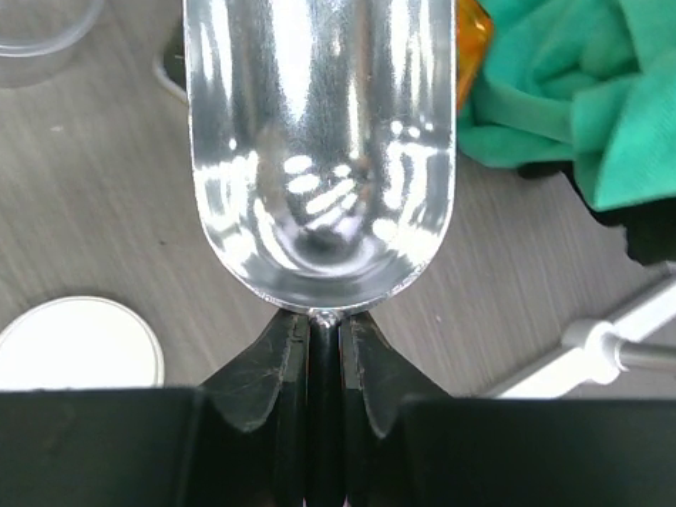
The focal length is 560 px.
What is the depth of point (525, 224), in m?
0.484
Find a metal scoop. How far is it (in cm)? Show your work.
Pixel: (320, 7)
Edge pixels: (191, 110), (453, 110)
Size in the image = 453 - 191 = 262 px
Actual size ≈ 5.7 cm
Depth = focal length × actual size / size in the image = 560 × 5.7 / 262 = 12.2 cm
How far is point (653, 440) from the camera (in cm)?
3.4
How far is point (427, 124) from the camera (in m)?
0.124
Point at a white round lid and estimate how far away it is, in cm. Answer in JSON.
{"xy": [76, 342], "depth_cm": 28.9}
